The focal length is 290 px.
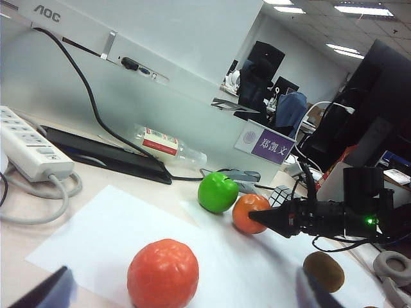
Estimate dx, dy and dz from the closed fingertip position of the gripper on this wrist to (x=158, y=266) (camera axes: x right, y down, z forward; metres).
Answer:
(-0.044, 0.073, 0.197)

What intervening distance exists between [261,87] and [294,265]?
7.096ft

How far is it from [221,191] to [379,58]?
2.827 feet

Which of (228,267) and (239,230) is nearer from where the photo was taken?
(228,267)

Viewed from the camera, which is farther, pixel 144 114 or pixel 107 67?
pixel 144 114

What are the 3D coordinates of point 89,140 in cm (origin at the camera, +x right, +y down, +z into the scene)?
(-25.3, -2.9, 60.6)

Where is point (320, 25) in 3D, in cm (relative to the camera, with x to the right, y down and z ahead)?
(230.7, -273.2, 620.7)

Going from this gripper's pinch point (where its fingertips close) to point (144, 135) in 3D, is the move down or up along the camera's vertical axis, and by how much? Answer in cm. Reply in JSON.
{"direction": "up", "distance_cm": 8.1}

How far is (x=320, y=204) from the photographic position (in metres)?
0.502

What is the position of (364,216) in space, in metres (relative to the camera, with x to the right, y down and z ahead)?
(0.241, 0.098, 0.463)

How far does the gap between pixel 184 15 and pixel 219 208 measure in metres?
0.510

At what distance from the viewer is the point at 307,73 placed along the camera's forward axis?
6.714 metres

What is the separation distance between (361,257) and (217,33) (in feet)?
2.251

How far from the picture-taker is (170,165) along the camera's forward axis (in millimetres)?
703

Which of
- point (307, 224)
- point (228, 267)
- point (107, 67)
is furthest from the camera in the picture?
point (107, 67)

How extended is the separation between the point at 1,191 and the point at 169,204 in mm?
256

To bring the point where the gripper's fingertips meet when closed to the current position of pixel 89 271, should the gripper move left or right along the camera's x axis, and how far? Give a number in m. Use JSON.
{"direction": "left", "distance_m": 0.127}

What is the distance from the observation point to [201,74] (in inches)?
32.53

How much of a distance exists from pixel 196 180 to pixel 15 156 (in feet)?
1.249

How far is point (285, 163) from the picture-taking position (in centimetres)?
121.9

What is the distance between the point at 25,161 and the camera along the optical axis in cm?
40.0

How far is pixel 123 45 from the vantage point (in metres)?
0.757

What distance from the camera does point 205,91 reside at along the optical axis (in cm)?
84.6

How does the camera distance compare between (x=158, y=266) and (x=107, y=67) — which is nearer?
(x=158, y=266)

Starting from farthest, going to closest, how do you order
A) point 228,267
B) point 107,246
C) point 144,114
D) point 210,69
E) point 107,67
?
point 210,69
point 144,114
point 107,67
point 228,267
point 107,246

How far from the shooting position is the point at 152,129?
711 millimetres

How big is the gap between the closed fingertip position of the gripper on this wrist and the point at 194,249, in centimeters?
37.3
